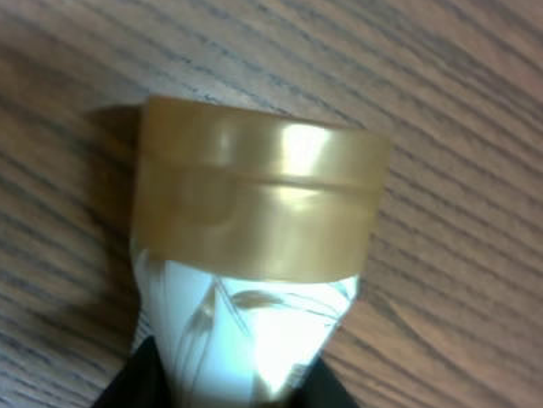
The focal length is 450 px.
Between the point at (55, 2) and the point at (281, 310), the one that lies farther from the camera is the point at (55, 2).
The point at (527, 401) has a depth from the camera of 18.2 centimetres.
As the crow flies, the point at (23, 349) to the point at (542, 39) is 19.3 centimetres.
